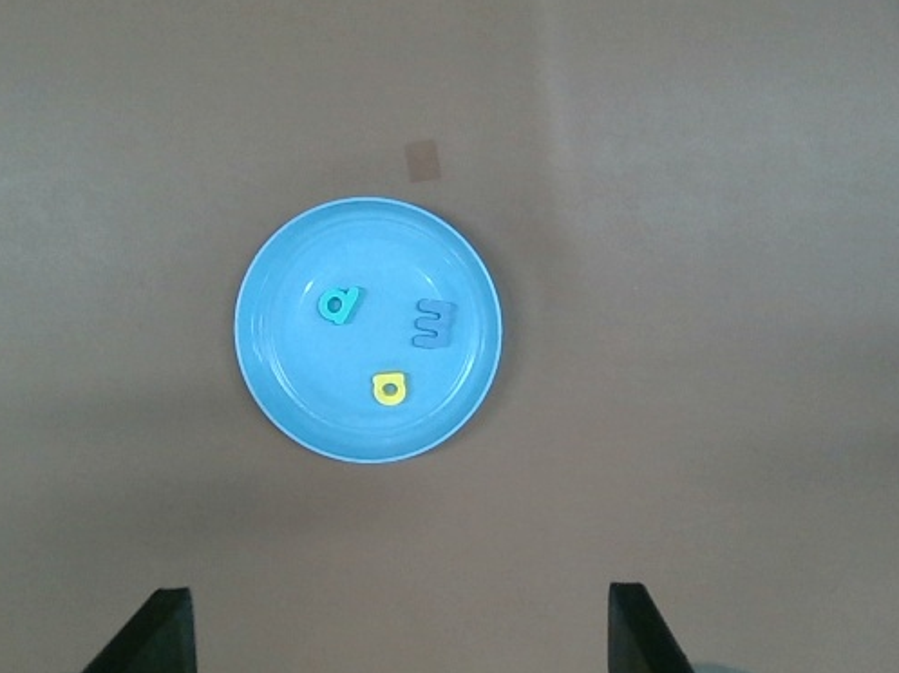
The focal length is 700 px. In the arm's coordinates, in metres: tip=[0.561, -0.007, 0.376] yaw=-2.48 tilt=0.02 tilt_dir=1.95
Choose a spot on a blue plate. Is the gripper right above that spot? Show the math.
Blue plate: pixel (288, 371)
Spot straight below the gripper: (438, 362)
Offset right in the picture ≈ -0.116 m
Offset up in the picture ≈ -0.004 m
Picture right, in the arm's axes = (cos(yaw), sin(yaw)) = (cos(-2.48), sin(-2.48)) = (-0.789, -0.614)
Picture up, in the arm's axes = (-sin(yaw), cos(yaw)) = (0.614, -0.789)
Move = offset right × picture right + offset up × picture up = -0.116 × (-0.789, -0.614) + (-0.004) × (0.614, -0.789) = (0.089, 0.074) m
New position = tip + move = (0.561, -0.007) + (0.089, 0.074) = (0.650, 0.067) m
Length of the move = √(0.089² + 0.074²) = 0.116 m
Lined up (within 0.02 m)? 0.116 ≥ 0.02, so no
